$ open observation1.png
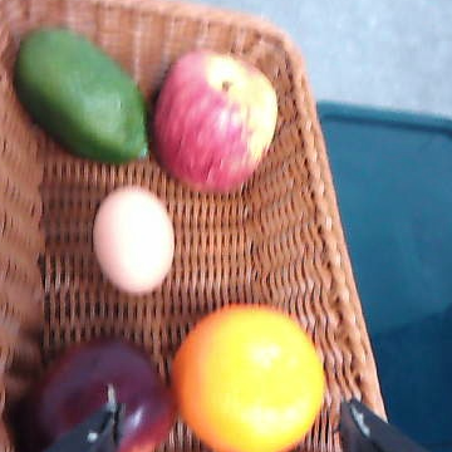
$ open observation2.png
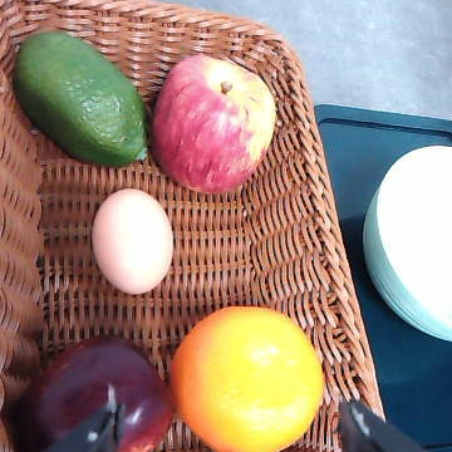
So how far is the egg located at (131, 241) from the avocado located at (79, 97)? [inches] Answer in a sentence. It's about 3.3 inches.
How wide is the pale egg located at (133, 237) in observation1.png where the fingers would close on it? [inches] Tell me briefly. 1.7 inches
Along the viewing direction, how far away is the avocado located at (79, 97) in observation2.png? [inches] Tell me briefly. Approximately 12.1 inches.
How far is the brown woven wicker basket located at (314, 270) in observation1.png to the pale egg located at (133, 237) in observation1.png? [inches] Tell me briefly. 4.1 inches
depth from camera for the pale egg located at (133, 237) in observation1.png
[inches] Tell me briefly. Approximately 11.7 inches.
